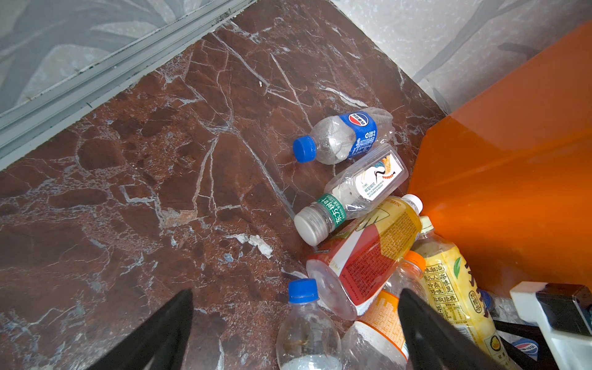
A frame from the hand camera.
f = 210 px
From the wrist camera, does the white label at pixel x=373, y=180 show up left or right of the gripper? Right.
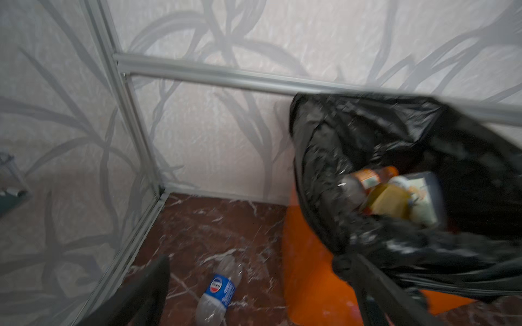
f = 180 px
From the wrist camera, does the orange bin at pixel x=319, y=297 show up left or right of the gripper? Right.
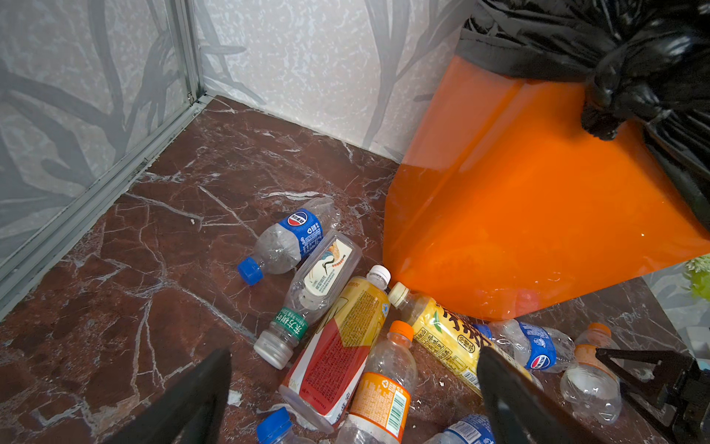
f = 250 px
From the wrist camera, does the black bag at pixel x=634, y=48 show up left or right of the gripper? Right.
